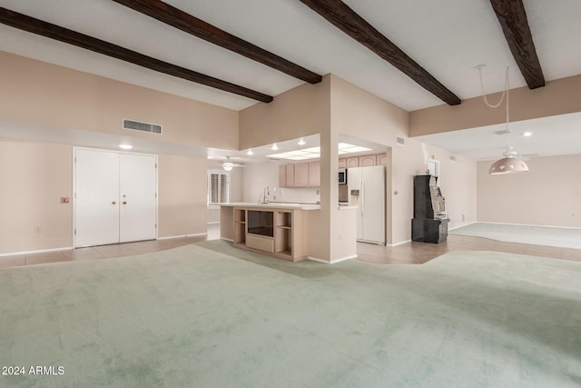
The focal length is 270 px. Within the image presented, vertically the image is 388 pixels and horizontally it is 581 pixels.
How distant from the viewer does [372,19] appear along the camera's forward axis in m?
3.09

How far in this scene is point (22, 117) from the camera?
3998 mm

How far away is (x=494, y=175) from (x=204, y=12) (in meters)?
11.4

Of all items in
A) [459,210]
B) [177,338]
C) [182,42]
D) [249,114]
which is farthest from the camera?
[459,210]

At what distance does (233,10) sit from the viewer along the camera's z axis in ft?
9.66

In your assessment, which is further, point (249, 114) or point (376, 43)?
point (249, 114)

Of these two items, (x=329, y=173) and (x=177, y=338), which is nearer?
(x=177, y=338)

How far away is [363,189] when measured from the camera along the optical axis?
21.0 ft

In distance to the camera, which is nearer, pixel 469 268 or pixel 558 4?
pixel 558 4

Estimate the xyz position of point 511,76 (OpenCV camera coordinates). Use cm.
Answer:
(365, -194, 453)

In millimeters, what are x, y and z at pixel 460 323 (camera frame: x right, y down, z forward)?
(1457, 1111, 2344)

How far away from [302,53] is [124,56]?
96.5 inches

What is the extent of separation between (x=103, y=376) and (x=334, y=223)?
11.5 feet

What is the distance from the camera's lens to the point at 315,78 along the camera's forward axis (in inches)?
178

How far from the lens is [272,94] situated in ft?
18.3

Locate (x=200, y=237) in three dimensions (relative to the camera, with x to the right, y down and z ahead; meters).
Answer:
(-2.40, 1.16, 7.27)

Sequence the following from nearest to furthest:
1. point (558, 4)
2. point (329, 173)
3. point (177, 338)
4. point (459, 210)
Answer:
point (177, 338)
point (558, 4)
point (329, 173)
point (459, 210)

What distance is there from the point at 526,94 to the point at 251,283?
18.7 feet

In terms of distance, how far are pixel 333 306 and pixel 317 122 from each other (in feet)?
10.1

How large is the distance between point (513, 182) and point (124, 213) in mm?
12554

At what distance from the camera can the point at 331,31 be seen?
336cm

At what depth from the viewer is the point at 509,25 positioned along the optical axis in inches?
116

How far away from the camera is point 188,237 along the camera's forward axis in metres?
7.30
